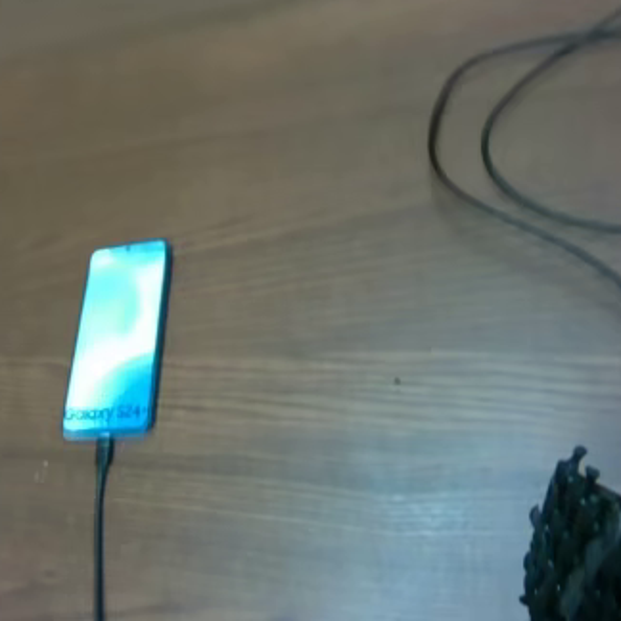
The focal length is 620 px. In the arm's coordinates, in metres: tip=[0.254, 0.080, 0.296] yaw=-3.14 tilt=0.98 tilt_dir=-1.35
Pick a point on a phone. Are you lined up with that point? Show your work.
Phone: pixel (117, 355)
Where the gripper would land if lowered straight down: (412, 594)
Gap right in the image: about -0.201 m
Gap up in the image: about 0.165 m
Image right, in the arm's axes = (cos(yaw), sin(yaw)) = (cos(-3.14), sin(-3.14)) = (-1.000, -0.002)
Image up, in the arm's axes = (-sin(yaw), cos(yaw)) = (0.002, -1.000)
Move = gap right * image right + gap up * image up = -0.201 * (-1.000, -0.002) + 0.165 * (0.002, -1.000) = (0.201, -0.165) m
New position = tip + move = (0.254, 0.080) + (0.201, -0.165) = (0.455, -0.085) m
Distance to move = sqrt(0.201^2 + (-0.165)^2) = 0.260 m
Lined up (within 0.02 m)? 0.260 >= 0.02, so no
